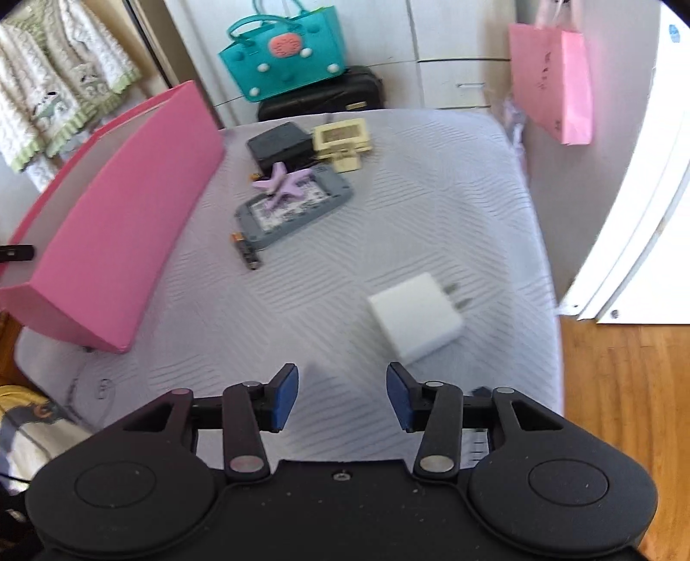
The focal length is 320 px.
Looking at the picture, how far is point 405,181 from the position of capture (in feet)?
0.865

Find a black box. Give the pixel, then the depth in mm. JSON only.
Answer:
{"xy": [280, 144], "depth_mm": 299}

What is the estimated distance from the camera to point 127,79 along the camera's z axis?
745 mm

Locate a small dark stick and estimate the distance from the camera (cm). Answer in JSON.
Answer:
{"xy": [248, 255], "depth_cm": 24.4}

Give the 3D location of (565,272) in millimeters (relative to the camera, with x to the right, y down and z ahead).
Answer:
(631, -71, 743)

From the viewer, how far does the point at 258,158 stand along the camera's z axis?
29.3 centimetres

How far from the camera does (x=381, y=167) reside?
10.97 inches

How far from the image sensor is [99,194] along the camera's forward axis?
0.633ft

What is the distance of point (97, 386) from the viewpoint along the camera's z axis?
0.720 ft

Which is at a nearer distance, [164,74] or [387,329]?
[387,329]

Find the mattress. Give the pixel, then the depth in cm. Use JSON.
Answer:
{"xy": [431, 215], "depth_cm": 23.7}

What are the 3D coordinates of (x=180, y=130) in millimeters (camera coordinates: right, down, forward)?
(-171, -178, 278)

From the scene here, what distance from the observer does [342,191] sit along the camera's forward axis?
256 mm

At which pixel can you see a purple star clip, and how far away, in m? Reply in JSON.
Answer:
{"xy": [284, 184], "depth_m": 0.266}

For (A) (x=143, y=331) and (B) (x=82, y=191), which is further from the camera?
(B) (x=82, y=191)

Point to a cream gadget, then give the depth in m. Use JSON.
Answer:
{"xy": [342, 143], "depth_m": 0.277}

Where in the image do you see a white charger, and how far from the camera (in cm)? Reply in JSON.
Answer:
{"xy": [416, 317], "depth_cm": 17.1}

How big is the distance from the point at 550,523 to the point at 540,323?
0.166m

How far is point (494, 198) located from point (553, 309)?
0.107 metres

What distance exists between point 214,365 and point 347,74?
882 mm

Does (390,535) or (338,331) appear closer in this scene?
(390,535)

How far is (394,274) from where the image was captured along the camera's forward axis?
0.704 ft

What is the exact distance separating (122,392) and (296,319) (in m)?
0.162
